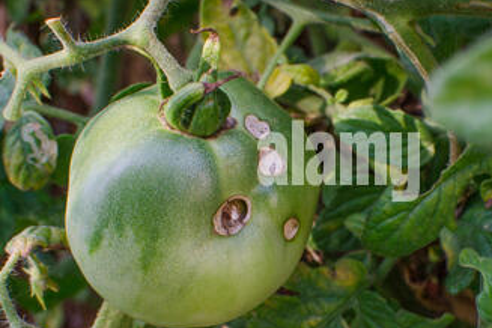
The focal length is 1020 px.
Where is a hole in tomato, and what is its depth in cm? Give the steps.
Pixel: (232, 215)
Edge pixels: (217, 233), (247, 199)
Apparent span = √((247 − 217)² + (233 − 199)²) = 45 px
Actual span ≈ 1.3 cm
Depth = focal length × actual span ÷ apparent span = 1020 × 1.3 ÷ 45 = 29.5 cm
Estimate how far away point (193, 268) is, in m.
0.291
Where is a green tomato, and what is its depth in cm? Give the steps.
Pixel: (184, 211)
Edge pixels: (69, 181), (301, 247)
Apparent span = √((301 − 69)² + (247 − 181)²) = 241 px
Actual span ≈ 6.9 cm
Depth = focal length × actual span ÷ apparent span = 1020 × 6.9 ÷ 241 = 29.2 cm
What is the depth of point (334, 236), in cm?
37.8
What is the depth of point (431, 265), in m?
0.404
